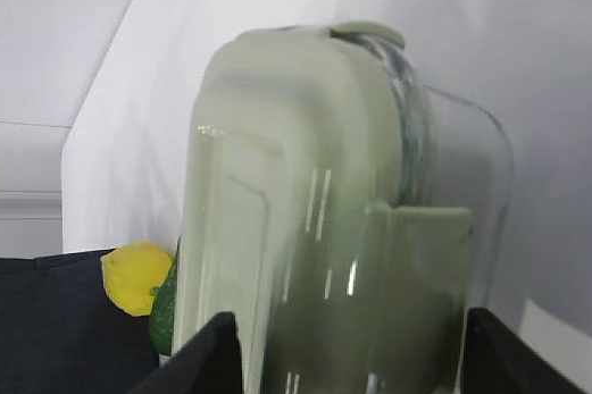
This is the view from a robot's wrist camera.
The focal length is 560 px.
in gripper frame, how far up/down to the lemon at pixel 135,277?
down by 11.0 centimeters

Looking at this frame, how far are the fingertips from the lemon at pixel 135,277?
29.2 centimeters

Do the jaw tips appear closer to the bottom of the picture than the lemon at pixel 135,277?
yes

